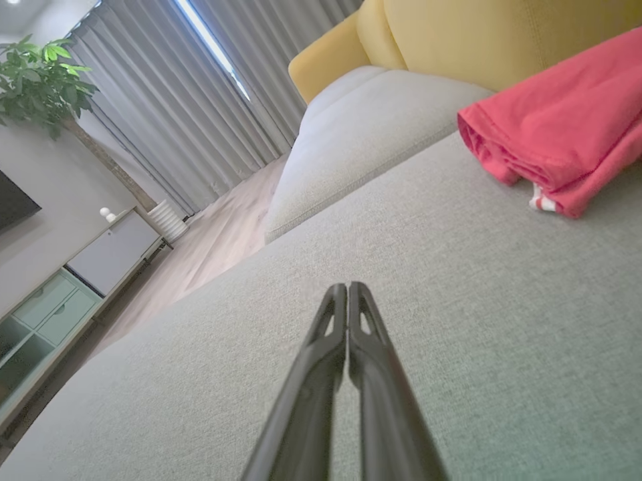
Operator: Say which is more distant from the camera: the spot at x=237, y=93 or the spot at x=475, y=145.
Robot: The spot at x=237, y=93
Operator: Find the garment and give the pixel. Not visible? Then just say "none".
Robot: x=590, y=126
Operator: Tell me the distance from the camera to the spot at x=603, y=385. Give it in centimeters.
Robot: 12.3 cm
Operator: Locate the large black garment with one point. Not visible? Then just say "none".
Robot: none
Operator: Depth estimate for the cabinet, please. Give it in centimeters. Not visible? Then just say "none".
Robot: 197.9 cm
Operator: If I'm looking through this camera, how far away is the plant? Give it in centimeters. Not visible? Then just say "none".
Robot: 270.9 cm
